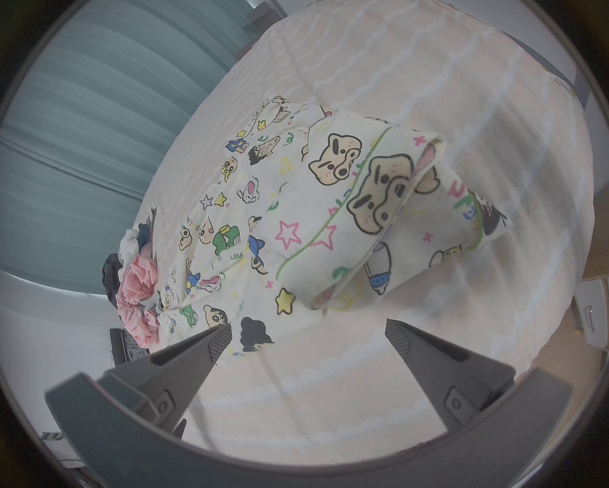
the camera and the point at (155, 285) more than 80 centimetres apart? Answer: no
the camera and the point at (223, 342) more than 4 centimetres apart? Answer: yes
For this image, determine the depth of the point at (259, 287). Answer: 15.2 centimetres
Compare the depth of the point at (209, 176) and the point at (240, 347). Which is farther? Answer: the point at (209, 176)
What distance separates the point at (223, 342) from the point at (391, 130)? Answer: 17.4 centimetres
